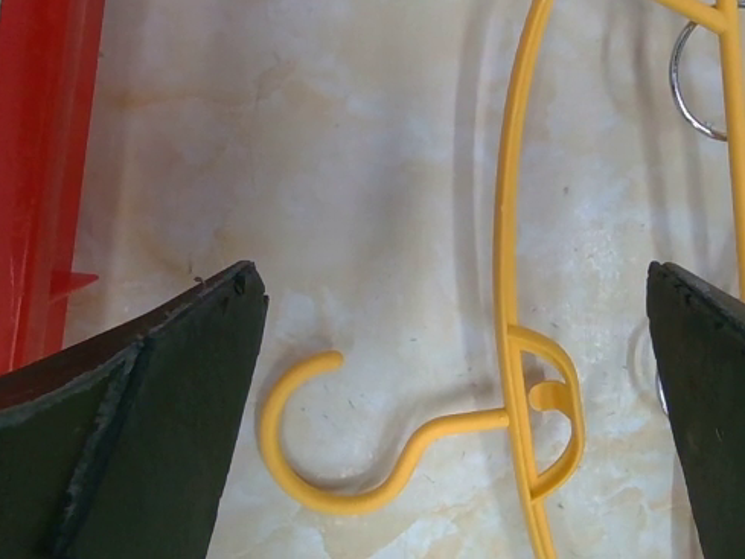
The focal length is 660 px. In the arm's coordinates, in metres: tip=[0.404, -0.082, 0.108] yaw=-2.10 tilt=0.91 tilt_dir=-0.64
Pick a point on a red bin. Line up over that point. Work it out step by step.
Red bin: at (43, 57)
Where the gripper would land: (416, 255)
Offset right in the image ≈ -0.093 m
Offset up in the image ≈ 0.050 m
Image right, in the arm's axes = (cos(yaw), sin(yaw)) = (cos(-2.10), sin(-2.10)) = (-0.505, -0.863)
Image up, in the arm's axes = (-sin(yaw), cos(yaw)) = (0.863, -0.505)
Move = offset right × image right + offset up × image up = -0.093 × (-0.505, -0.863) + 0.050 × (0.863, -0.505) = (0.090, 0.055) m
Target = tip + move = (0.404, -0.082) + (0.090, 0.055) = (0.494, -0.027) m
Distance to move = √(0.090² + 0.055²) = 0.105 m
Lined up before the move (within 0.02 m)? 0.105 ≥ 0.02, so no
